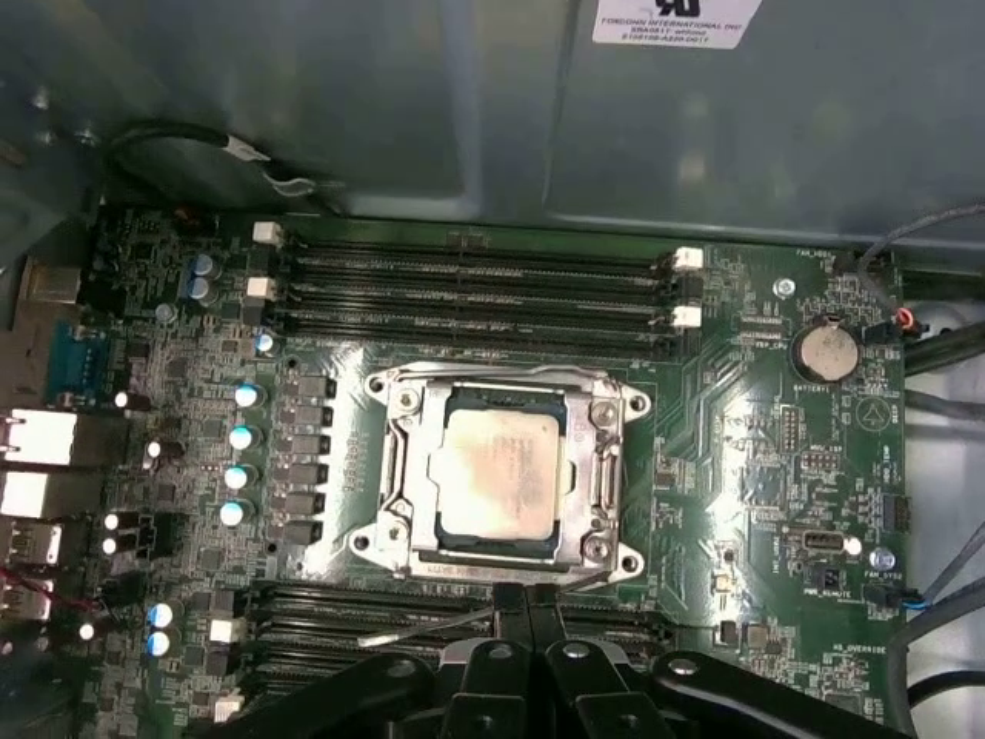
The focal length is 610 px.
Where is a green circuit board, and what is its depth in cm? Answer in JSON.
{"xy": [741, 414], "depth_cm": 21.8}
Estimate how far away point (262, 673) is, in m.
0.206
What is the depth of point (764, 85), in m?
0.138
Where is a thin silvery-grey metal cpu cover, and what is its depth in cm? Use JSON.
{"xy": [405, 461], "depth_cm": 21.3}
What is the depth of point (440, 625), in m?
0.203
